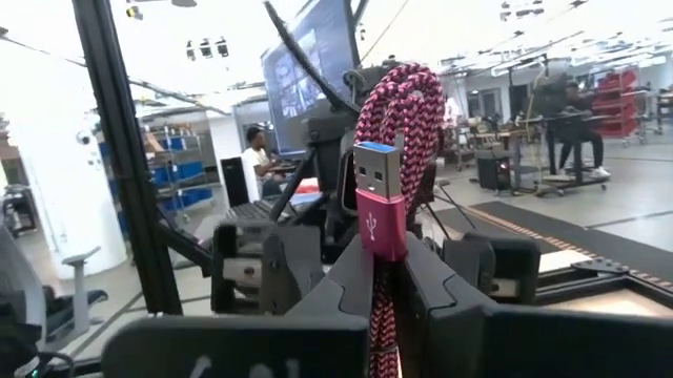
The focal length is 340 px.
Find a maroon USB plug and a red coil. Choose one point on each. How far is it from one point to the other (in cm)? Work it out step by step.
Maroon USB plug: pixel (376, 156), depth: about 8.9 cm
Red coil: pixel (403, 106), depth: about 9.8 cm
Offset in the image plane: about 1.8 cm
Depth offset = 9.8 - 8.9 = 0.9 cm
Straight-line distance = sqrt(offset in the image plane^2 + depth offset^2) = sqrt(1.8^2 + 0.9^2) = 2.0 cm
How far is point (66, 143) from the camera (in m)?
3.501
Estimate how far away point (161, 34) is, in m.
4.052
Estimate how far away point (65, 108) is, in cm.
349.5
